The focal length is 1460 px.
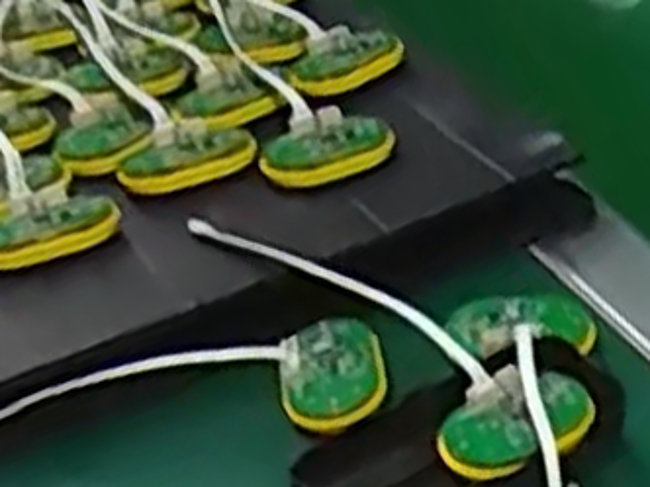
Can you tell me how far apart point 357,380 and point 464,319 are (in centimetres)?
4.9

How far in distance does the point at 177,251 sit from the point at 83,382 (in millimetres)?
74

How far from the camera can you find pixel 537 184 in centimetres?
59.0

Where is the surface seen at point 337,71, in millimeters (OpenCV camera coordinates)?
(6, -77, 656)

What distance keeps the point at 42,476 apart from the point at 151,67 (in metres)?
0.227

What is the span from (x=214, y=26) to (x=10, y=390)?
0.824ft

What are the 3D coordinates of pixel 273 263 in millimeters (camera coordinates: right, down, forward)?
(-19, 7, 549)

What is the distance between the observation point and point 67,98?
647mm

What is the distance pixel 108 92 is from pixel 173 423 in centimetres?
19.1

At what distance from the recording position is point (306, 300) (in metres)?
0.540

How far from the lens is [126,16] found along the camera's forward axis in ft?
2.312

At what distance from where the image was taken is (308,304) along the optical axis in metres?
0.540

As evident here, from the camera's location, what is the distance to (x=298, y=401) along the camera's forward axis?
525 mm

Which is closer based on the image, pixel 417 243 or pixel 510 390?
pixel 510 390

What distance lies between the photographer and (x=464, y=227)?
578 mm

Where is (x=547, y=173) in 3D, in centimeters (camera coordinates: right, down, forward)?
(9.0, -2.9, 59.2)

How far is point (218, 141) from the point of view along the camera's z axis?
23.72 inches

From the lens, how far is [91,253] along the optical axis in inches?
22.33

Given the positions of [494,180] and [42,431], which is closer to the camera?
[42,431]

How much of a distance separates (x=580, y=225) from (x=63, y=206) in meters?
0.209

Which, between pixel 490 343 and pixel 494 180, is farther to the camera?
pixel 494 180
